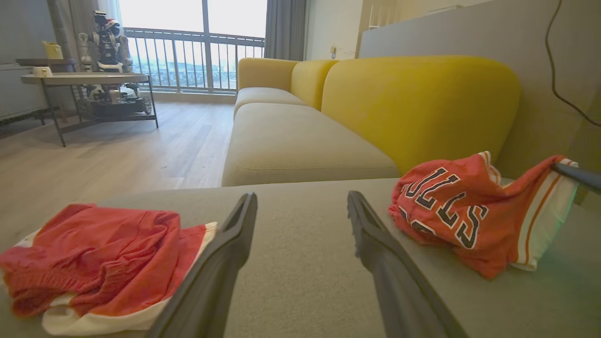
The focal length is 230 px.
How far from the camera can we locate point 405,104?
79.9cm

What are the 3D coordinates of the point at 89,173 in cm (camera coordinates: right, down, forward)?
(-119.0, -2.9, 124.3)

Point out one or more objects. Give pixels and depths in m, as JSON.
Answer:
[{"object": "yellow sofa", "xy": [412, 103], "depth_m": 0.763}]

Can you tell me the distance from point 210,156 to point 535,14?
65.33 inches

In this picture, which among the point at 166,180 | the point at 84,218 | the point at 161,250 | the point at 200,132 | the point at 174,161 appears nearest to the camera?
the point at 161,250

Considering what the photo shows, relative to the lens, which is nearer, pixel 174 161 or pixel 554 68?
pixel 554 68

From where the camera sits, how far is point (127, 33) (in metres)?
3.07

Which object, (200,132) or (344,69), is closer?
(344,69)

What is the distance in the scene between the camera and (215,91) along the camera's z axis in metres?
3.61

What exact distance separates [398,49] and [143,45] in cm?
358.1

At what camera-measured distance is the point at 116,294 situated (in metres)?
0.20

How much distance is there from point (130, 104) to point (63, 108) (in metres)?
0.61

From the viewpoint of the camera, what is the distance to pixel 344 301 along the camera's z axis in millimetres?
238

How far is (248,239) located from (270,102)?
1.72 meters

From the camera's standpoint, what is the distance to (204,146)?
1762 mm

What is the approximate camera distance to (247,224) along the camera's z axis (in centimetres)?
8.6

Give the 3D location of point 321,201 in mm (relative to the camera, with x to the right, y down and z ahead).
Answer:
(37, 42, 416)

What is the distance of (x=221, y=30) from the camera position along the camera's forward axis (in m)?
3.31
